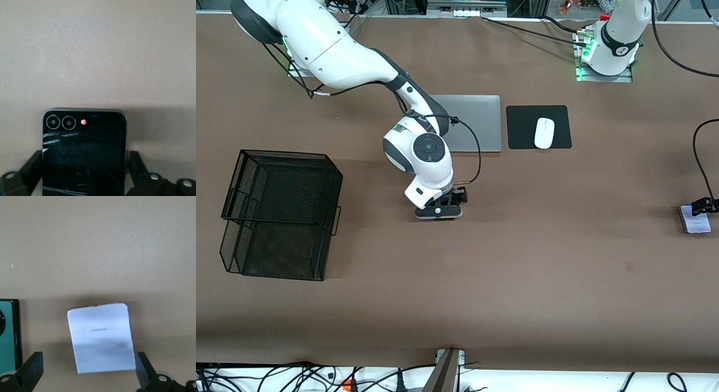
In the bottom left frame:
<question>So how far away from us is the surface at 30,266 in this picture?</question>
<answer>0.203m.</answer>
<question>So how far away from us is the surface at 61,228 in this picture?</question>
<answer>0.195m.</answer>
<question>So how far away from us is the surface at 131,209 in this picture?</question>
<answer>0.186m.</answer>
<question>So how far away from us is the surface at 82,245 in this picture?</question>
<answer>0.195m.</answer>
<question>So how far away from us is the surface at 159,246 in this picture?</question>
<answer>0.188m.</answer>
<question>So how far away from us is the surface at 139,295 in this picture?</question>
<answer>0.196m.</answer>
